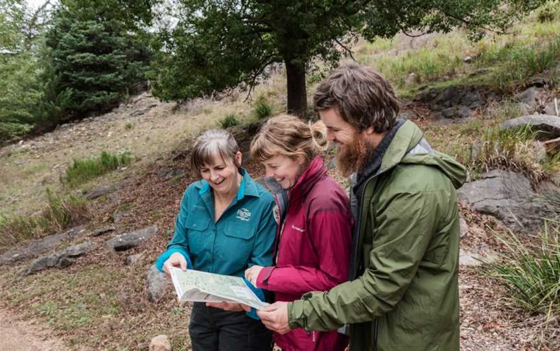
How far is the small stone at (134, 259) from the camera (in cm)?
574.2
